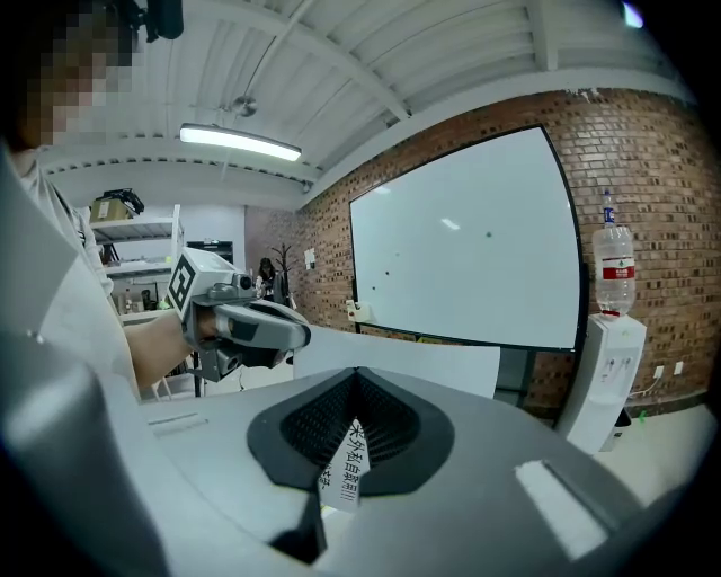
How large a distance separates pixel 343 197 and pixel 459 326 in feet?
5.99

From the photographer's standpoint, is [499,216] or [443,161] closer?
[499,216]

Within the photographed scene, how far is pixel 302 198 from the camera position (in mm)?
2473

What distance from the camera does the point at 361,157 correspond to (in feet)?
5.31

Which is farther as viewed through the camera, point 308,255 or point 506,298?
point 308,255

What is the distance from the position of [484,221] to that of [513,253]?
0.16 m

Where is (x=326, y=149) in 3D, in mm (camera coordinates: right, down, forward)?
(-434, -1723, 1784)

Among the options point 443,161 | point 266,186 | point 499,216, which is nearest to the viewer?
point 499,216

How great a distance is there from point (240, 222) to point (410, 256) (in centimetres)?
688.2

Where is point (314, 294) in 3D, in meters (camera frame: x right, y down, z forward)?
(-0.676, 0.127, 2.461)

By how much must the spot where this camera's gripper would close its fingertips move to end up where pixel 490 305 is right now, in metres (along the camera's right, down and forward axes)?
(0.516, 0.025, 0.464)

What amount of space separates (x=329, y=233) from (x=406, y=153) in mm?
1260

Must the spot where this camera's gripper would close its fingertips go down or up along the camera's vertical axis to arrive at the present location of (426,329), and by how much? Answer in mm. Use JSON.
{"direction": "down", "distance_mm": 161}

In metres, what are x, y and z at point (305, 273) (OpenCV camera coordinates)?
(-0.853, -0.200, 2.577)

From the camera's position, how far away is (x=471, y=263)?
0.61m

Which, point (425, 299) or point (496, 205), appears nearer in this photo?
point (496, 205)

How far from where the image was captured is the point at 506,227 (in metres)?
0.50

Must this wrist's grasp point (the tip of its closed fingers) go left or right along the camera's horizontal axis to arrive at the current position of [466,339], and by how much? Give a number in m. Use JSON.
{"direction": "right", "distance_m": 0.464}

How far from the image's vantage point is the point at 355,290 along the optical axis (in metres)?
1.14

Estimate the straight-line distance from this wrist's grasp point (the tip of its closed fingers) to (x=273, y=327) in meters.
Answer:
0.09

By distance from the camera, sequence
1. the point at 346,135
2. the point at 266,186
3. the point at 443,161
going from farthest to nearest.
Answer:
1. the point at 266,186
2. the point at 346,135
3. the point at 443,161

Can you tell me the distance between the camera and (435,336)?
75.8 centimetres

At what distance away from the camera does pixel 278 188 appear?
7.228ft

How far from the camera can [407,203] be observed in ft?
2.62

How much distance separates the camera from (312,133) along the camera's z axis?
4.868 feet

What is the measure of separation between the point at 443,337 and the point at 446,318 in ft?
0.31

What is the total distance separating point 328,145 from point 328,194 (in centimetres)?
61.4
